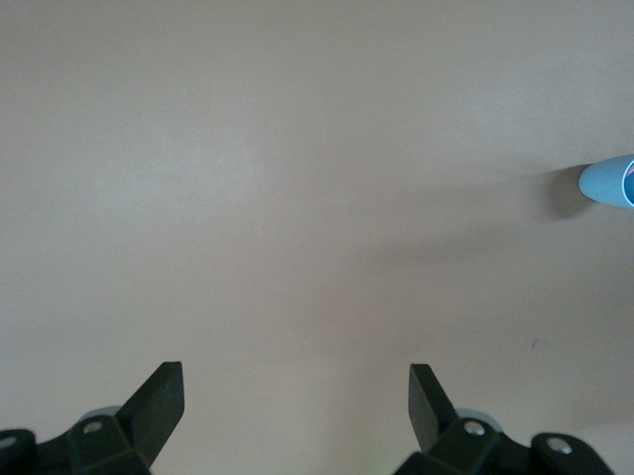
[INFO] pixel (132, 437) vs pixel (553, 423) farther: pixel (553, 423)
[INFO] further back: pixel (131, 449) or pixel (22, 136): pixel (22, 136)
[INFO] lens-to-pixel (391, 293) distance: 62.1 cm
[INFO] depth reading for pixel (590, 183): 55.9 cm
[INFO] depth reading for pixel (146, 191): 59.6 cm
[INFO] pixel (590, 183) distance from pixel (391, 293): 33.5 cm
